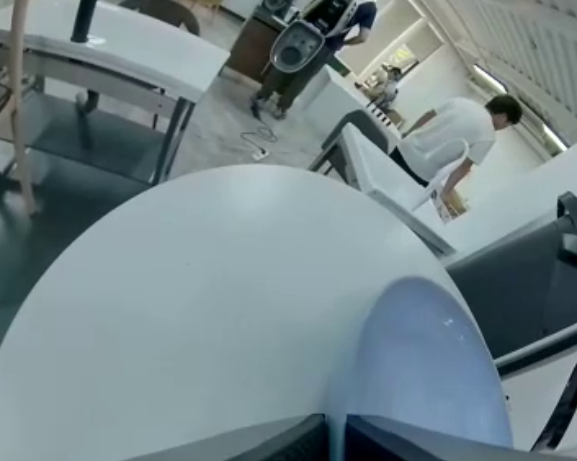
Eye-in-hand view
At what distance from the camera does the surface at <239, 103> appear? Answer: About 226.0 cm
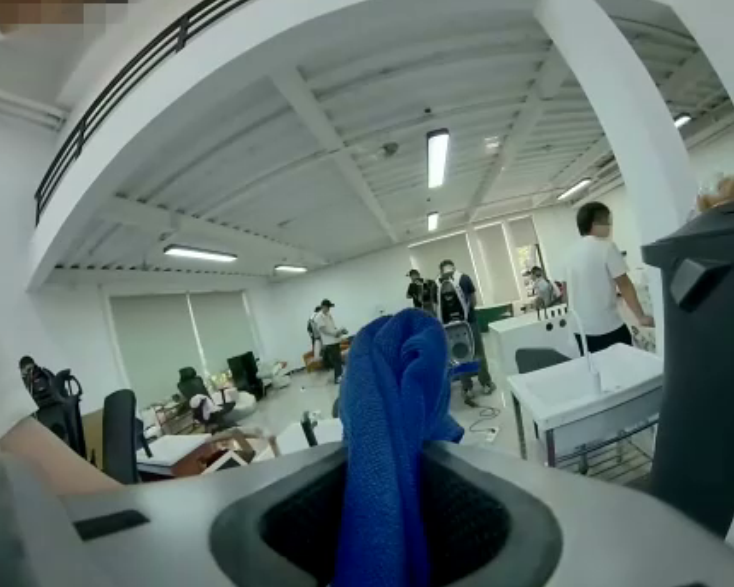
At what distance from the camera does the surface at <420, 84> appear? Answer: About 169.0 cm
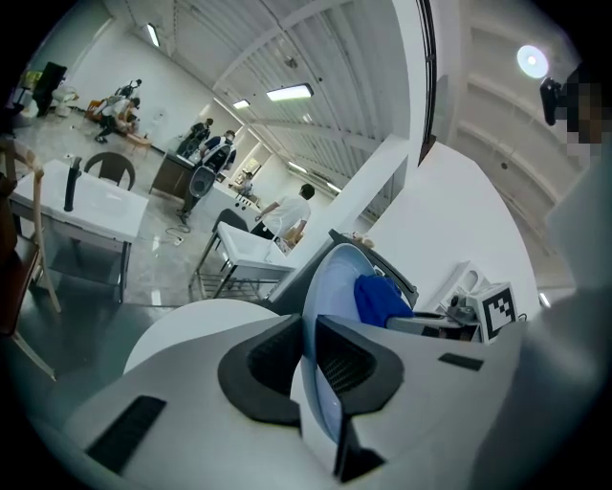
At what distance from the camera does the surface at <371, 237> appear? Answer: About 206.1 cm
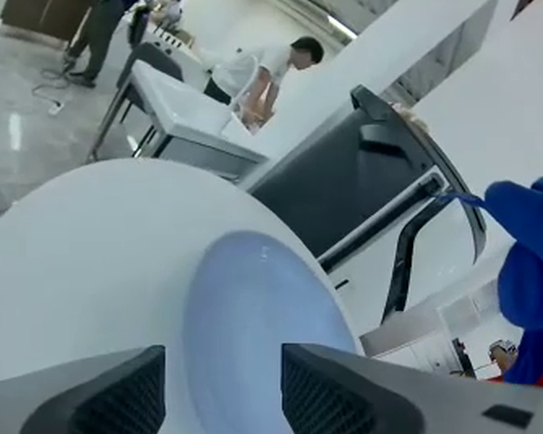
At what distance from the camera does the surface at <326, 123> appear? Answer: About 121.8 cm
